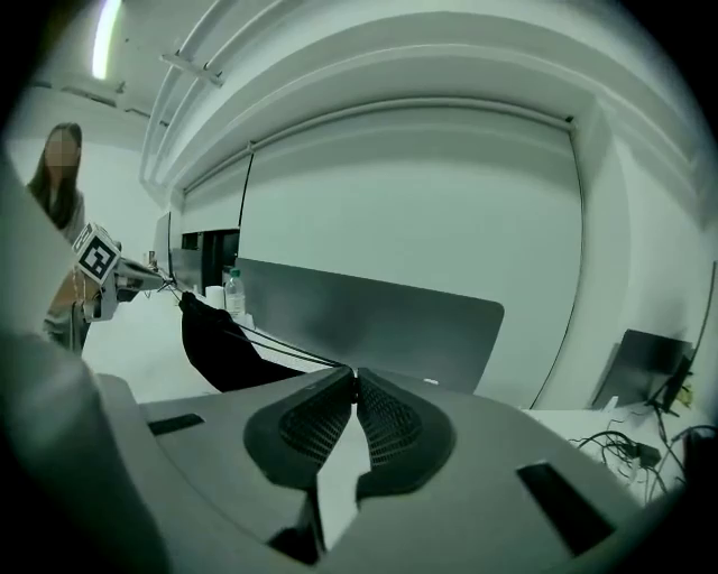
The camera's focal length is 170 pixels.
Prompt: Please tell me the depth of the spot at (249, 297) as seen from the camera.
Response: 21.0 in

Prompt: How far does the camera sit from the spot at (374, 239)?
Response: 24.2 in

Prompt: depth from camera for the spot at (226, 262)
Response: 43.1 in

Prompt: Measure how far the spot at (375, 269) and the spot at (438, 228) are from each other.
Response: 10.4 in

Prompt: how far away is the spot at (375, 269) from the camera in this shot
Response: 24.6 in

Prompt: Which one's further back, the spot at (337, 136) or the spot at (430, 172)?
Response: The spot at (337, 136)

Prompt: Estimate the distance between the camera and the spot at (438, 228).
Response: 20.6 in

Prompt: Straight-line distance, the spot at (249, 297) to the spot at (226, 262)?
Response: 34.1 in

